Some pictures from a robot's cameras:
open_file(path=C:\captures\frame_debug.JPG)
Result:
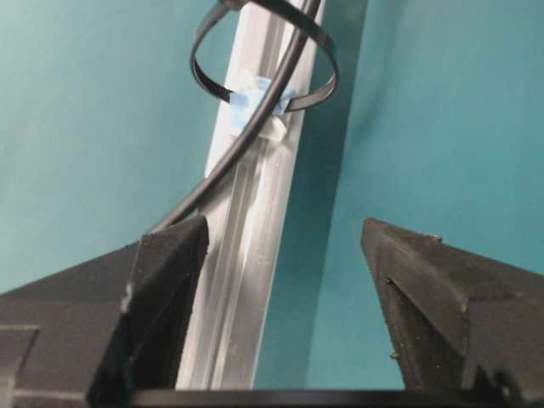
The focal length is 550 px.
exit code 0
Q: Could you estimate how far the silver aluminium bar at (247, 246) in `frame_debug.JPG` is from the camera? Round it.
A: 0.18 m
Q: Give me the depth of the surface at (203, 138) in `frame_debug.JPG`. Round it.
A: 0.21 m
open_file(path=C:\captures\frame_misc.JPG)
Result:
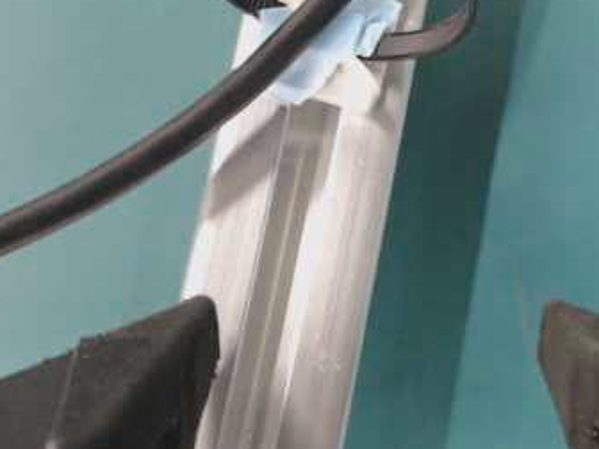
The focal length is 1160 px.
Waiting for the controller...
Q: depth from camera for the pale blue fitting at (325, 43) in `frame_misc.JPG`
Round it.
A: 0.18 m
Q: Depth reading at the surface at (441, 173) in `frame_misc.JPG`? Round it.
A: 0.22 m
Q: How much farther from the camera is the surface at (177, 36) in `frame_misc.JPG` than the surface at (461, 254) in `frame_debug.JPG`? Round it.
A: 0.10 m
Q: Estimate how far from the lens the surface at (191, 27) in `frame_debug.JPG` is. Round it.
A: 0.22 m
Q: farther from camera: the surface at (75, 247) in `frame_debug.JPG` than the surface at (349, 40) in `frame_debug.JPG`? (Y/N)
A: N
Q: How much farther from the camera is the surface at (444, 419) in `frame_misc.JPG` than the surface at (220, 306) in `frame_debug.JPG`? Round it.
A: 0.03 m
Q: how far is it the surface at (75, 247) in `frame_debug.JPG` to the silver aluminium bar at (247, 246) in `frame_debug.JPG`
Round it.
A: 0.07 m
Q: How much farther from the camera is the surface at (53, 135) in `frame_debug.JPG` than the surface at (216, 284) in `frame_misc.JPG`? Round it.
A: 0.03 m
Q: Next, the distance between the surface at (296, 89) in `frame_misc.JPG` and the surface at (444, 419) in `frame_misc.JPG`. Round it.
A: 0.07 m
